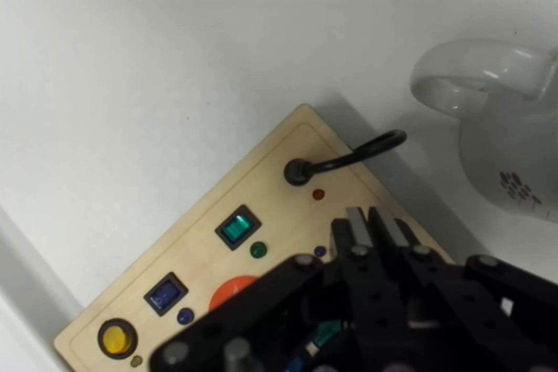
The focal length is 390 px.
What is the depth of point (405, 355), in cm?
7.6
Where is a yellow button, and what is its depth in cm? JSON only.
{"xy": [116, 340], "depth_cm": 21.1}
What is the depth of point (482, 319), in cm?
9.1
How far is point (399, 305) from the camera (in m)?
0.095
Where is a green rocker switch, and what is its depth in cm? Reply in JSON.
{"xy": [237, 227], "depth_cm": 19.8}
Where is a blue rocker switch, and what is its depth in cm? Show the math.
Location: (165, 293)
Edge pixels: (157, 284), (175, 304)
Size in pixels = sqrt((175 - 157)**2 + (304 - 284)**2) = 27 px
Real size ~ 1.4 cm
Distance from the camera = focal length * real size / size in pixels = 390 * 1.4 / 27 = 20.2 cm
